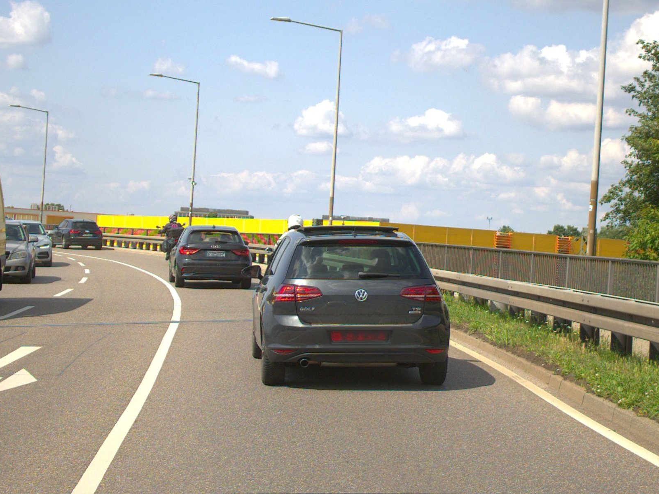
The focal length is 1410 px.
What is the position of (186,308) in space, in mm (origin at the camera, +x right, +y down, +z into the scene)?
(-2414, 1036, 23852)

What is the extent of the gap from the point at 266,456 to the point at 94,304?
1574 centimetres

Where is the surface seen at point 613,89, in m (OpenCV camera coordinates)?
(5.32, -2.93, 26.47)

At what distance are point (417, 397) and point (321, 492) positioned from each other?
4.46 meters

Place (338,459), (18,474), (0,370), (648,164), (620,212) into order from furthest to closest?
1. (620,212)
2. (648,164)
3. (0,370)
4. (338,459)
5. (18,474)

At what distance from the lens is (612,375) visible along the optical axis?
38.5ft

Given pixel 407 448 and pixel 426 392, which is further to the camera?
pixel 426 392

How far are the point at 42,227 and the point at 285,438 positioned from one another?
83.7 ft

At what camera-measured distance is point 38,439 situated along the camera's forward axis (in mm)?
9877

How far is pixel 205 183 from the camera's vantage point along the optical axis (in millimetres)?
71032

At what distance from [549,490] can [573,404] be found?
394 centimetres

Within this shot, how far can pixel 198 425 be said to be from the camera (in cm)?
1072

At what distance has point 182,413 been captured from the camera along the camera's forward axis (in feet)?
36.5

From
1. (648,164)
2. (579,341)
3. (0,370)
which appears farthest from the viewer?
(648,164)

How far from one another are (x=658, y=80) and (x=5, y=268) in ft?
42.3

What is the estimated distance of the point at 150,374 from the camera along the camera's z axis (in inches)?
552

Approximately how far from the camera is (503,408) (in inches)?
467

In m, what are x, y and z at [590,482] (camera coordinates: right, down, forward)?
(1.54, 1.38, 8.33)

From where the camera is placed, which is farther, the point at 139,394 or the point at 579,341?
the point at 579,341

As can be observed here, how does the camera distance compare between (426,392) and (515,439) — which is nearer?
(515,439)

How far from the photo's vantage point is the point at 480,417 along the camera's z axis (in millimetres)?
11453

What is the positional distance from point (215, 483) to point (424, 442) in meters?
2.15

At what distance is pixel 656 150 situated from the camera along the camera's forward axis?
25855 millimetres
